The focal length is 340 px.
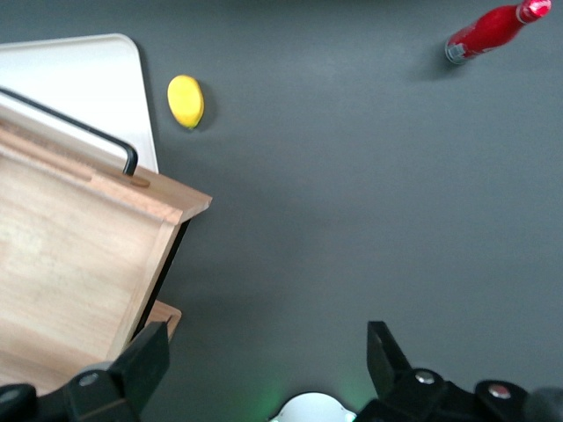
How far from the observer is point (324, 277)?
2.166ft

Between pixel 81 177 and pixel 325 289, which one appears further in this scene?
pixel 325 289

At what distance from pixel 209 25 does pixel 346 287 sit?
1.749 feet

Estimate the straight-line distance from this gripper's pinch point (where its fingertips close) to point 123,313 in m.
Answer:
0.334

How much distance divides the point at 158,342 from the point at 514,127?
0.703 m

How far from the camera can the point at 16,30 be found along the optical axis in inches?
22.08

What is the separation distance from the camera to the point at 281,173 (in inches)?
24.40

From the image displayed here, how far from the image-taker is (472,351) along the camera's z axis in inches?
27.58

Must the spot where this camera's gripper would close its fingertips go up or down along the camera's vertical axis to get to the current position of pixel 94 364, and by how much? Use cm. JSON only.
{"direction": "down", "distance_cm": 13.9}

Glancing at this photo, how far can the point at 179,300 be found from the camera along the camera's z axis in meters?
0.661

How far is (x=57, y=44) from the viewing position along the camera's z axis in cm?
56.5

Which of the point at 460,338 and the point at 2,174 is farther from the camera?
the point at 460,338

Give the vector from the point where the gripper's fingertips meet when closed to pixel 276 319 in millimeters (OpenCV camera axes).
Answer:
(-8, 163, 520)

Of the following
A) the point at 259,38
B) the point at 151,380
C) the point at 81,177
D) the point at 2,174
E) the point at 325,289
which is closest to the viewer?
the point at 151,380

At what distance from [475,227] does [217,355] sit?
570 mm

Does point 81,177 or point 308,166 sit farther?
point 308,166

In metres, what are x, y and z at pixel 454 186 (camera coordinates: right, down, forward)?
(0.316, -0.046, 0.633)

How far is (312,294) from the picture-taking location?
2.185 feet

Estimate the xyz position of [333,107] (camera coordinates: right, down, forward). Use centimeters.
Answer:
(8.5, -18.4, 60.0)

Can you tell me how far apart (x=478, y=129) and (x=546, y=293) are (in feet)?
1.206

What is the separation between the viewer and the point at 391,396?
0.282 ft

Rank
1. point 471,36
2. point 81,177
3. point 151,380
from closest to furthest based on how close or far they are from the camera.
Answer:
1. point 151,380
2. point 81,177
3. point 471,36

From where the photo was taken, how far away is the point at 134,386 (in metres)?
0.111

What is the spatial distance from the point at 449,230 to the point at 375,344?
23.50 inches

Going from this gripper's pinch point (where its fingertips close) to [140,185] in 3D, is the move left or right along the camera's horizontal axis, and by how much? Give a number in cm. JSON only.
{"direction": "left", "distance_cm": 13.9}

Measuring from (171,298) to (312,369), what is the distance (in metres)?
0.322

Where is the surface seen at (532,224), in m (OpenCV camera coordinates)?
(0.479, 0.026, 0.652)
